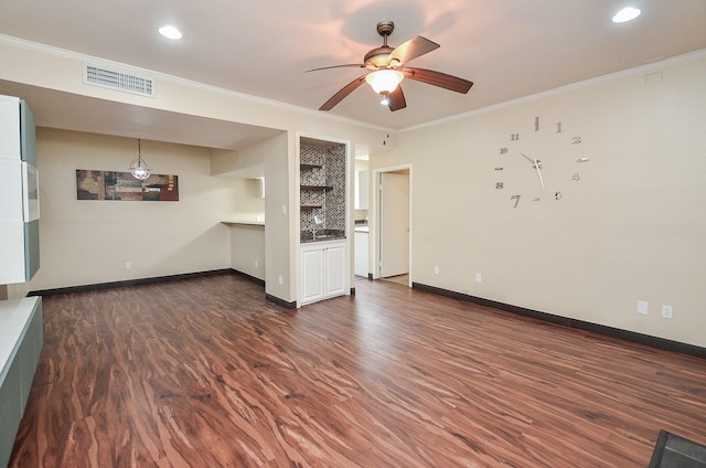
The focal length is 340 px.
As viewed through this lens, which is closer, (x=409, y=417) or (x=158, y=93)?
(x=409, y=417)

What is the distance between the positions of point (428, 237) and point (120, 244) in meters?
5.18

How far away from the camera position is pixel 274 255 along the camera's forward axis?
189 inches

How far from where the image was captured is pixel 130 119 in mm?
3783

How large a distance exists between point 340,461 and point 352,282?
3481mm

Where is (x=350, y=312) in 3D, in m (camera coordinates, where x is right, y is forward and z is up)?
(-0.04, 4.35, -1.02)

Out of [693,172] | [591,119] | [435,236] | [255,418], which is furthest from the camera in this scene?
[435,236]

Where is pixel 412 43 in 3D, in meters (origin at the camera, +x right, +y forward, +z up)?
(0.36, 2.05, 1.15)

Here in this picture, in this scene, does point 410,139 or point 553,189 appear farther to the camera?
point 410,139

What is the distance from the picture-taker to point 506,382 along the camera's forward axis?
2.62 meters

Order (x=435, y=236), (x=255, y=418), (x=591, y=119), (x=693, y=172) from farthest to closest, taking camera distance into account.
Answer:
(x=435, y=236)
(x=591, y=119)
(x=693, y=172)
(x=255, y=418)

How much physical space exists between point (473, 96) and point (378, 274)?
134 inches

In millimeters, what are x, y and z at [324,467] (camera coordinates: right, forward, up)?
(-149, 1787, -1235)

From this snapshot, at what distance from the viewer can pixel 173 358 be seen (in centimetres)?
307

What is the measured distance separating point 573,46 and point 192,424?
405 centimetres

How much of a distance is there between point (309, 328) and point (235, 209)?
13.6 ft

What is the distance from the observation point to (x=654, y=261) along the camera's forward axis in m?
3.26

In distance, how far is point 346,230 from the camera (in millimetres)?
5145

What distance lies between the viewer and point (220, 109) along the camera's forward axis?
12.4 feet

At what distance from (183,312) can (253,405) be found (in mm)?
2535

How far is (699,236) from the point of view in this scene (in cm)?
303

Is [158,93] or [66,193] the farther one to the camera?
[66,193]

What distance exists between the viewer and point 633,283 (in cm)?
339
